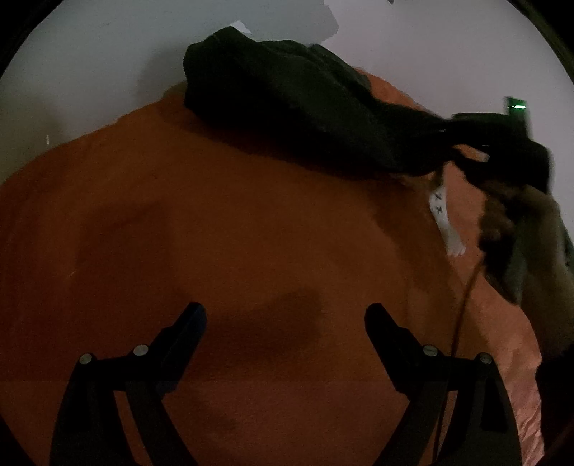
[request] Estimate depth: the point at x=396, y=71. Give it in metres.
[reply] Roughly 0.650 m
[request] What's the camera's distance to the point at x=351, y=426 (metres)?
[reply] Roughly 0.113 m
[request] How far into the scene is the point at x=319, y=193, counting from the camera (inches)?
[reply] Roughly 9.0 in
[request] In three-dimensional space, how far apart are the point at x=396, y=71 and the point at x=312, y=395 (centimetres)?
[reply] Roughly 110.4 cm
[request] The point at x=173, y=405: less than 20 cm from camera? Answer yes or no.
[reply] Yes
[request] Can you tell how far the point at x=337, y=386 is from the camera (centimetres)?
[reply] Roughly 13.0 cm
